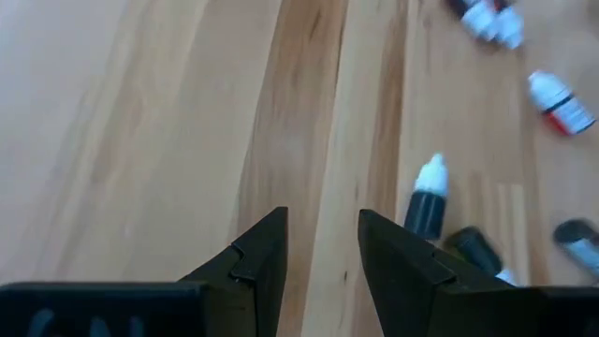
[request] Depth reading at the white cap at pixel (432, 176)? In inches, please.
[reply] ~6.6 inches
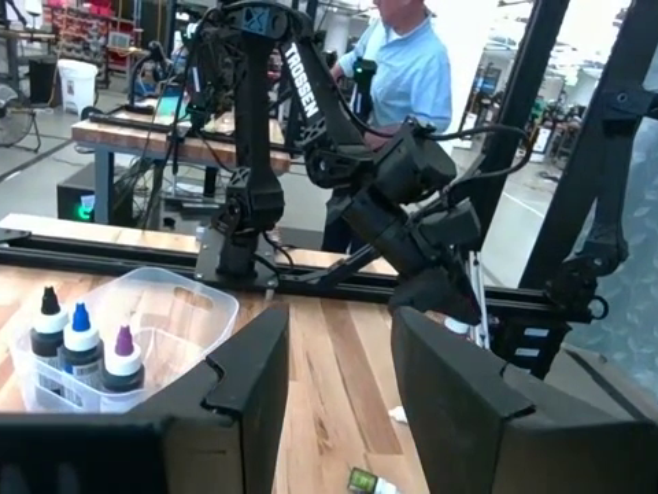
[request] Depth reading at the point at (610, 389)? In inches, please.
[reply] ~92.0 inches
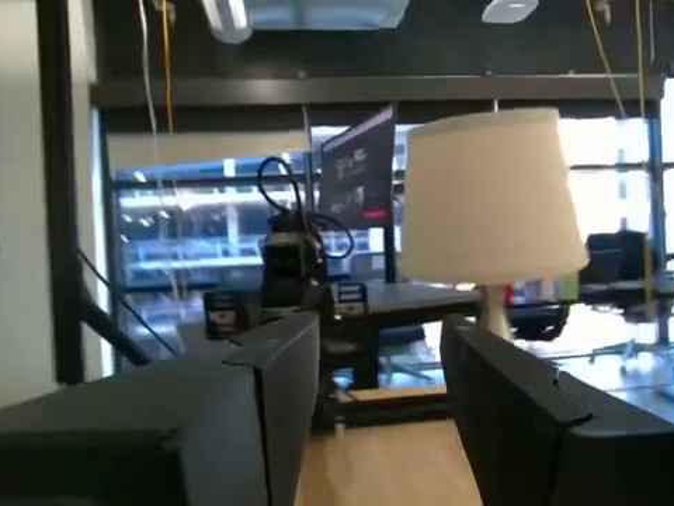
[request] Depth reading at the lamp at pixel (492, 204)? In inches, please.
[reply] ~21.6 inches
